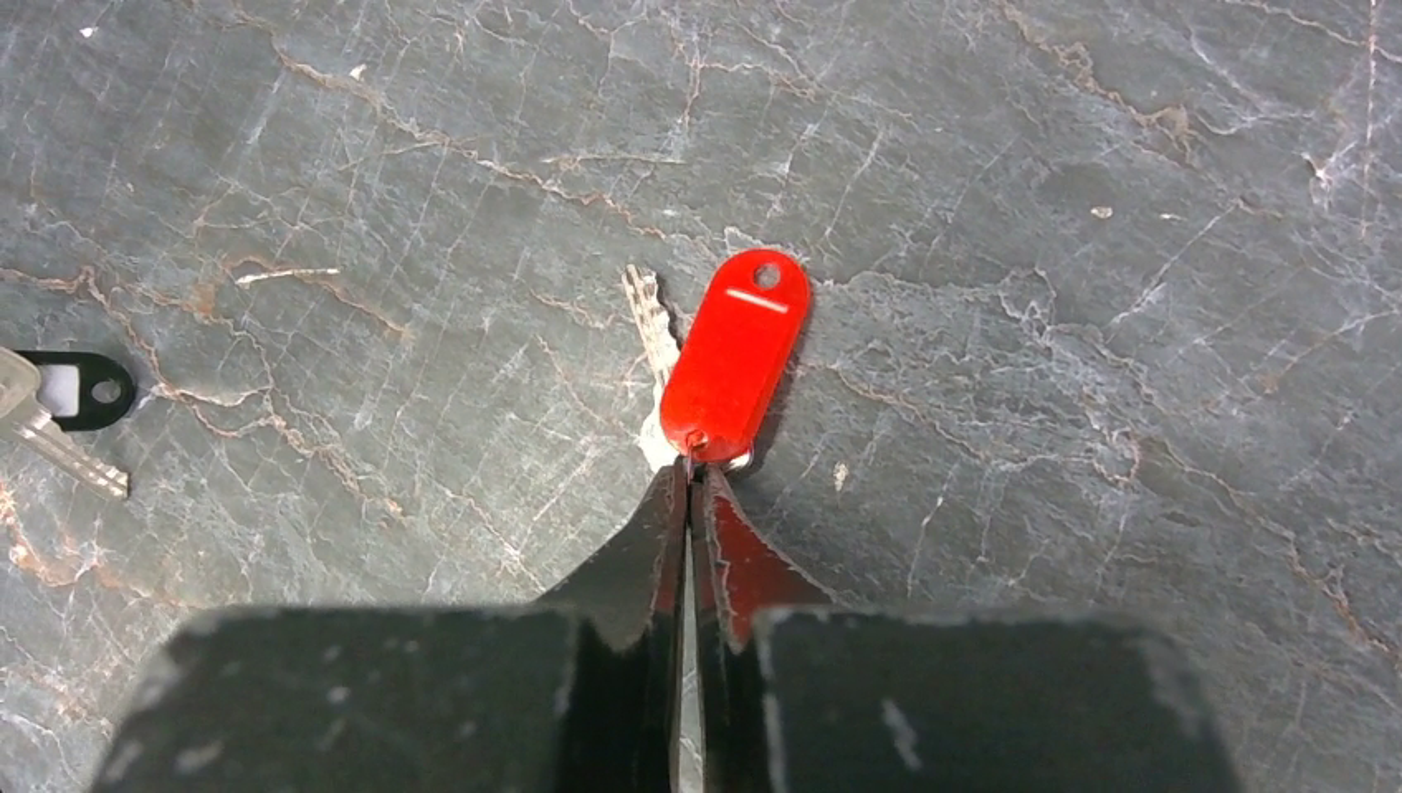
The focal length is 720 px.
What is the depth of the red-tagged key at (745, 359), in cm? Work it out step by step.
Physical size ≈ 2.2 cm
Edges: (686, 335), (781, 374)
Apparent size = √((781 − 686)² + (374 − 335)²) = 103 px
Distance = focal length × physical size / apparent size = 720 × 2.2 / 103 = 15.4 cm
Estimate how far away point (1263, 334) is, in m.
0.133
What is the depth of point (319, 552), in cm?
17.9
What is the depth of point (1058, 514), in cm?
13.8
